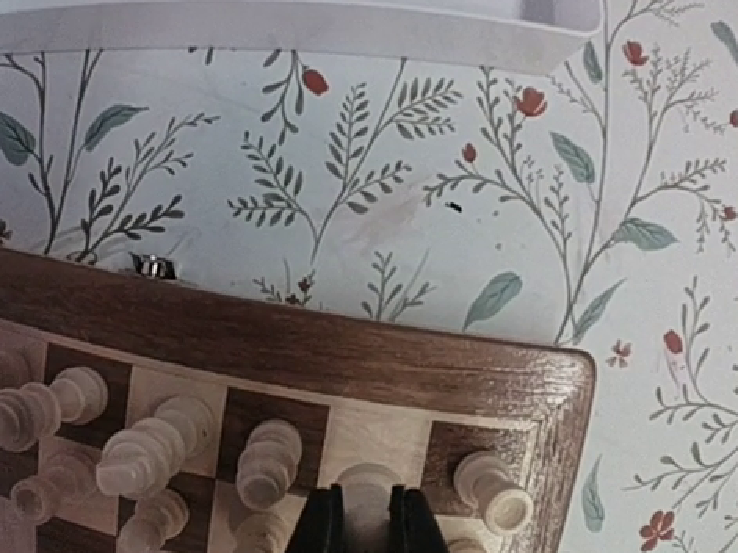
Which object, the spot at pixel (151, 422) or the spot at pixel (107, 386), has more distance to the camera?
The spot at pixel (107, 386).
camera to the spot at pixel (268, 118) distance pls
17.9 cm.
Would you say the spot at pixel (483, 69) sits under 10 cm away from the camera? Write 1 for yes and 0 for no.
0
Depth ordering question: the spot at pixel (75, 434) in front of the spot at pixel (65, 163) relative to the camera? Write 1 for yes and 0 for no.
1
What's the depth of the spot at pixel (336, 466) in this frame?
15.2 cm.
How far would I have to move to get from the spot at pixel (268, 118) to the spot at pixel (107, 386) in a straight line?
10.5 cm.
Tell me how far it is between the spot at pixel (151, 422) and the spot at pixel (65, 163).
11.2 cm.
